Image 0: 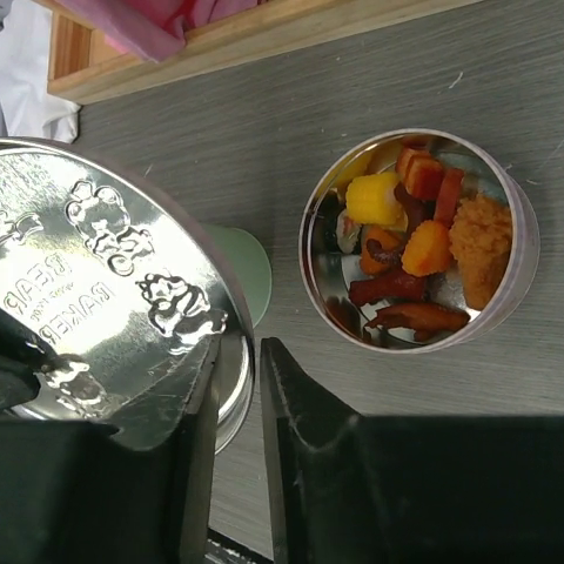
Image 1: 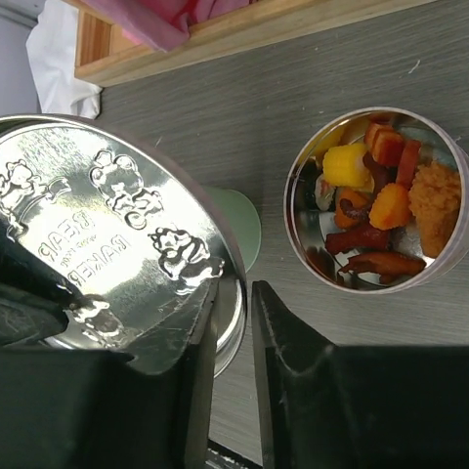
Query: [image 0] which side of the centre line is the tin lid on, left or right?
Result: left
